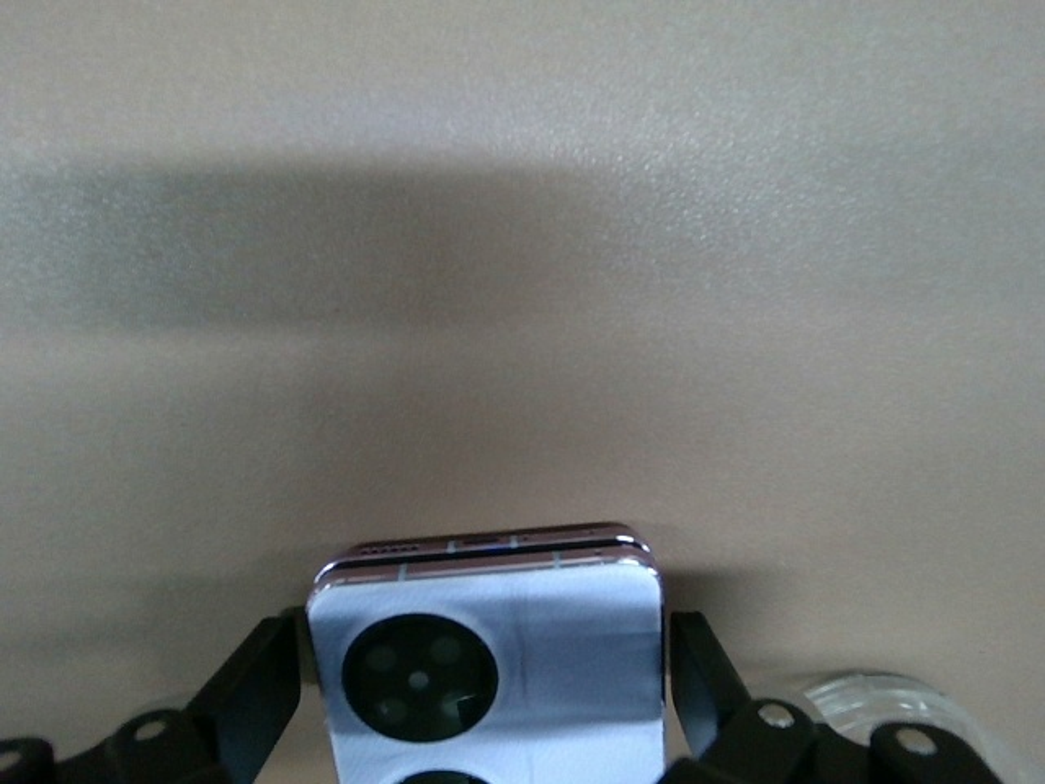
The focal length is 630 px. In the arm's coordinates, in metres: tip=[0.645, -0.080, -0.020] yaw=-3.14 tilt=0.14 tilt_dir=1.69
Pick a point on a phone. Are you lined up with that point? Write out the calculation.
Phone: at (484, 657)
Going straight down, the gripper lands at: (484, 624)
Gap right in the picture ≈ 0.001 m
Gap up in the picture ≈ 0.011 m (measured parallel to the ground, though from here the point appears below the landing spot)
Picture right, in the arm's axes = (cos(yaw), sin(yaw)) = (cos(-3.14), sin(-3.14)) = (-1.000, -0.002)
Picture up, in the arm's axes = (-sin(yaw), cos(yaw)) = (0.002, -1.000)
Move = gap right * picture right + gap up * picture up = 0.001 * (-1.000, -0.002) + 0.011 * (0.002, -1.000) = (-0.001, -0.011) m
New position = tip + move = (0.645, -0.080) + (-0.001, -0.011) = (0.644, -0.091) m
Distance to move = sqrt((-0.001)^2 + (-0.011)^2) = 0.011 m
Lined up (within 0.02 m)? 0.011 < 0.02, so yes
